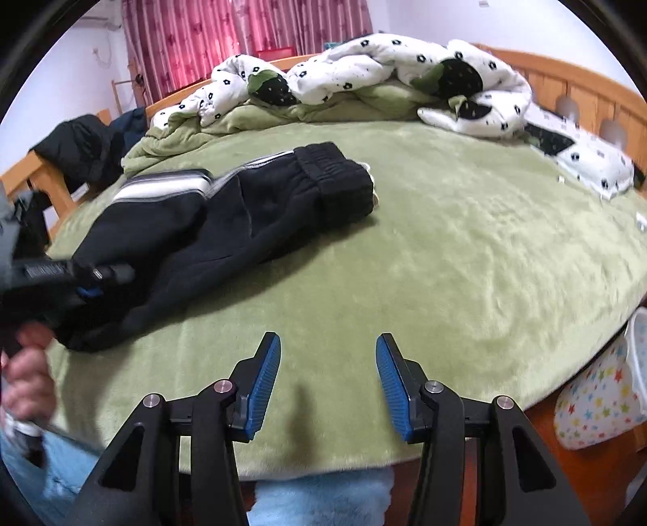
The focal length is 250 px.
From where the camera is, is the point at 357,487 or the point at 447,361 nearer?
the point at 357,487

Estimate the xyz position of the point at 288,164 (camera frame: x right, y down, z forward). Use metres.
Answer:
(-0.046, -0.129, 0.266)

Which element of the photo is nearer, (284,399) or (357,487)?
(357,487)

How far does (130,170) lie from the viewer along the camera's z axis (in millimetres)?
695

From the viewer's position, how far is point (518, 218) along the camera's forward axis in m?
0.234

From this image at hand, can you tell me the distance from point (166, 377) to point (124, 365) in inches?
2.39

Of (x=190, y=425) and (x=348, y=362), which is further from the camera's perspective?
(x=348, y=362)

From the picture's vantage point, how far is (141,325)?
0.185 meters

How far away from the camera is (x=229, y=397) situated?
68 millimetres

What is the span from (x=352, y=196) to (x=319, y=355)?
0.475 ft

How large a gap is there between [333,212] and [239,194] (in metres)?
0.135

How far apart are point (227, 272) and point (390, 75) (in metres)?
0.710

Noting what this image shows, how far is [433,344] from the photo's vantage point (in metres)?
0.154

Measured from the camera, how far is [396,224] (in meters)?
0.246

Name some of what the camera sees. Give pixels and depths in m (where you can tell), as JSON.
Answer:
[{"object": "bed", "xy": [464, 259], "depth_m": 0.200}, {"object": "wooden headboard", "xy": [566, 84]}]

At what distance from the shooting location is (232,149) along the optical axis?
1.866ft

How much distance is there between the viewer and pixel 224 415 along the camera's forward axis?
2.45 inches

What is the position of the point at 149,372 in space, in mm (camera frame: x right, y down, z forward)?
(-151, 82, 160)
